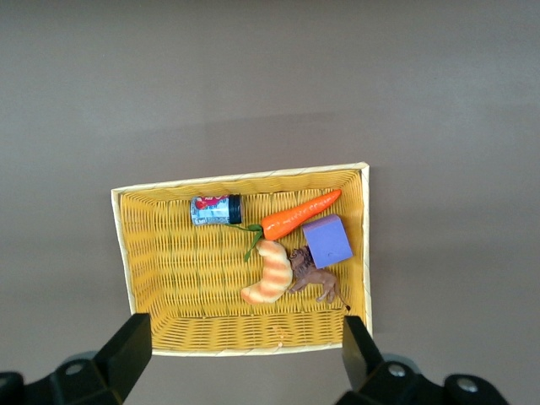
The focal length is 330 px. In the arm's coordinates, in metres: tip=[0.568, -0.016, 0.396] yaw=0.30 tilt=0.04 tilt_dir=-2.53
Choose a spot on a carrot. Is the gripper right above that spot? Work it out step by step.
Carrot: at (276, 225)
Spot straight below the gripper: (273, 209)
Offset right in the image: about 0.006 m
Offset up in the image: about -0.021 m
Image right, in the arm's axes = (cos(yaw), sin(yaw)) = (cos(0.30), sin(0.30)) = (0.955, 0.296)
Image up, in the arm's axes = (-sin(yaw), cos(yaw)) = (-0.296, 0.955)
Move = offset right * image right + offset up * image up = 0.006 * (0.955, 0.296) + (-0.021) * (-0.296, 0.955) = (0.012, -0.018) m
New position = tip + move = (0.568, -0.016) + (0.012, -0.018) = (0.580, -0.034) m
Distance to move = sqrt(0.012^2 + (-0.018)^2) = 0.022 m
Lined up (within 0.02 m)? 0.022 >= 0.02, so no
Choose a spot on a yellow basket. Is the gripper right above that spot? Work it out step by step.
Yellow basket: at (186, 270)
Spot straight below the gripper: (273, 209)
Offset right in the image: about -0.151 m
Offset up in the image: about -0.107 m
Image right, in the arm's axes = (cos(yaw), sin(yaw)) = (cos(0.30), sin(0.30)) = (0.955, 0.296)
Image up, in the arm's axes = (-sin(yaw), cos(yaw)) = (-0.296, 0.955)
Move = offset right * image right + offset up * image up = -0.151 * (0.955, 0.296) + (-0.107) * (-0.296, 0.955) = (-0.113, -0.147) m
New position = tip + move = (0.568, -0.016) + (-0.113, -0.147) = (0.455, -0.163) m
Distance to move = sqrt((-0.113)^2 + (-0.147)^2) = 0.185 m
Lined up (within 0.02 m)? 0.185 >= 0.02, so no
